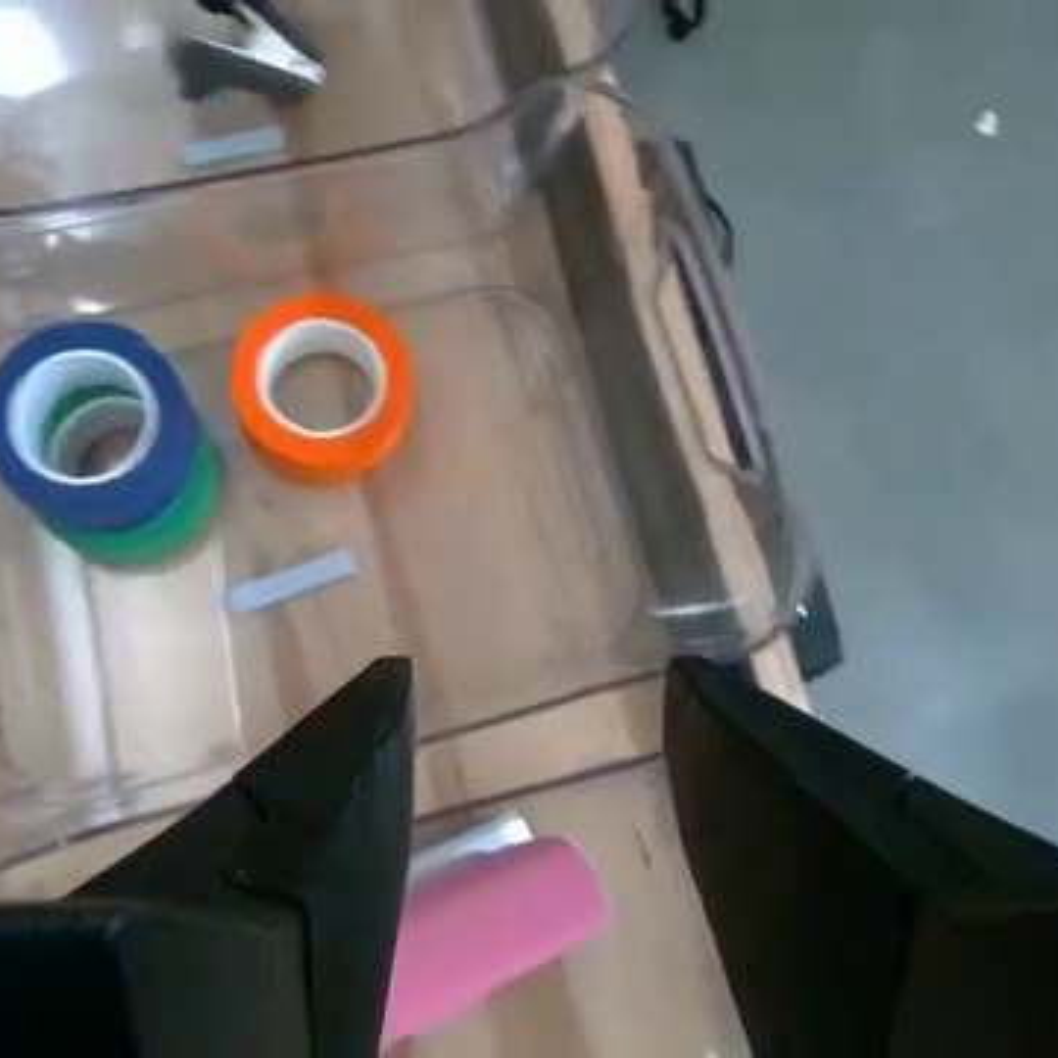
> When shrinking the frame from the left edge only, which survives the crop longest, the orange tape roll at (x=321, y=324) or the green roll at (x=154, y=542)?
the orange tape roll
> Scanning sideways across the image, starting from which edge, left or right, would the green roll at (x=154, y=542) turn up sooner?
left
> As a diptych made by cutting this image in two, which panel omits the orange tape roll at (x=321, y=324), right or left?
right
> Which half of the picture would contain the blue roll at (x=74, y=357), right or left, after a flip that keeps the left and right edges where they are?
left
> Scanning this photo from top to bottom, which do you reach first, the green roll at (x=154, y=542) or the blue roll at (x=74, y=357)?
the blue roll
